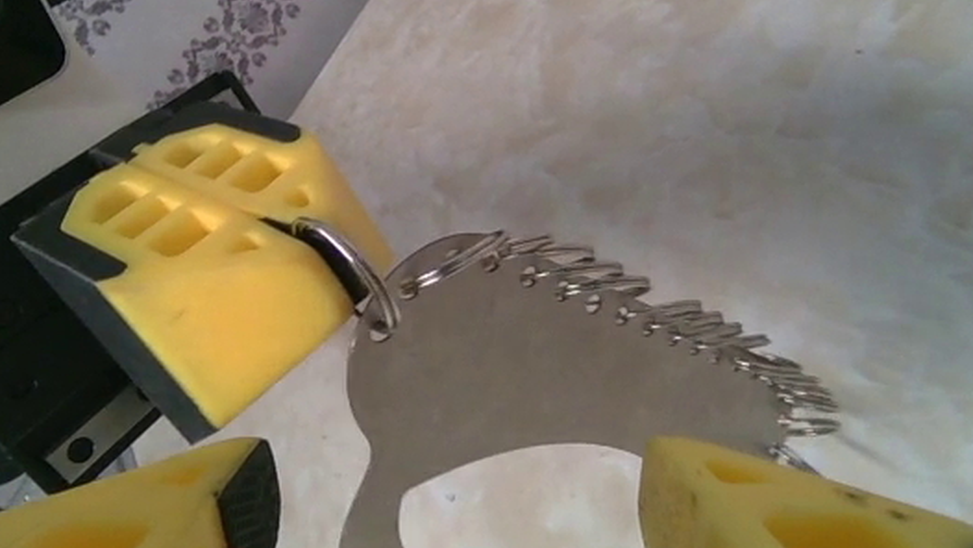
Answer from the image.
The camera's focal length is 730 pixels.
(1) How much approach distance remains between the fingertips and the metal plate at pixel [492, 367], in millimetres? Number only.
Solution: 37
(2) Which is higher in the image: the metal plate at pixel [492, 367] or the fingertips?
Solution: the metal plate at pixel [492, 367]
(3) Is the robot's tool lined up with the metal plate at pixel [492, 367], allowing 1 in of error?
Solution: yes
